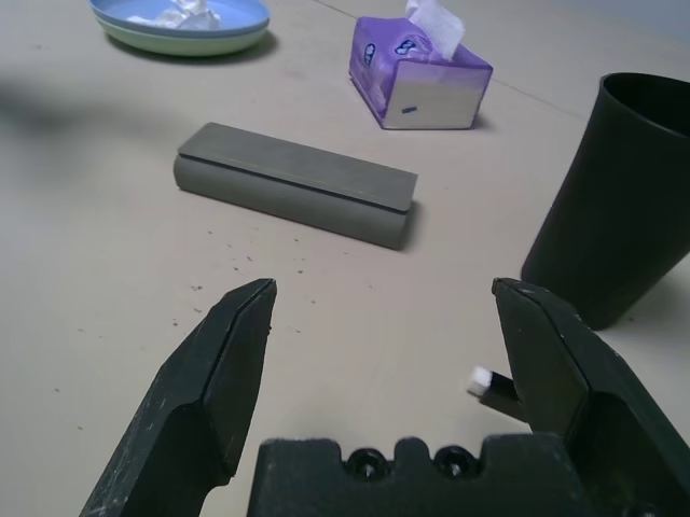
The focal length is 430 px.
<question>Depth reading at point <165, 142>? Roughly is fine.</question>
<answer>I'd estimate 0.31 metres.</answer>
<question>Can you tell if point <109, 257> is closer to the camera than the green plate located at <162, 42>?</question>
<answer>Yes</answer>
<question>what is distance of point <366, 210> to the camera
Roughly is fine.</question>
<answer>About 0.26 metres from the camera.</answer>
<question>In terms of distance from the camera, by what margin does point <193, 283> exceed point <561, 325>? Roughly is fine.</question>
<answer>It's 0.13 metres deeper.</answer>
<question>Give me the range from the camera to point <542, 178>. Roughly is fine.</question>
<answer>The depth is 0.36 metres.</answer>
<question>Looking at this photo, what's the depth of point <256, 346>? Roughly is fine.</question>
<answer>About 0.11 metres.</answer>
